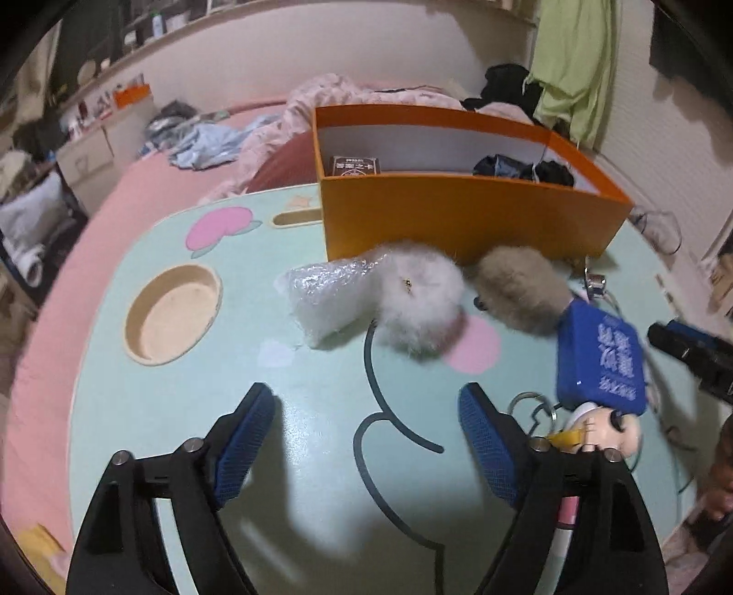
Input: In this picture, how far from the camera is the surface at (204,278)? Round it.
Output: ~16 centimetres
Input: In this picture, how far from the camera is the surface at (322,143)? Round it.
Output: ~19 centimetres
Input: In this picture, how far from the camera is the surface at (336,304)? Round it.
Output: ~12 centimetres
Input: In this picture, how far from the camera is the surface at (285,229)? Round it.
Output: ~19 centimetres
Input: In this picture, how far from the camera is the surface at (132,257)? Round it.
Output: ~18 centimetres
Input: In this picture, how far from the camera is the surface at (558,266)? Round it.
Output: ~17 centimetres
Input: Could you tell me how far apart the surface at (285,229) and the surface at (322,143) really are? Round it.
Output: ~8 centimetres
Input: how far is it the surface at (204,278) to the surface at (558,266)
Round it.
Output: ~25 centimetres
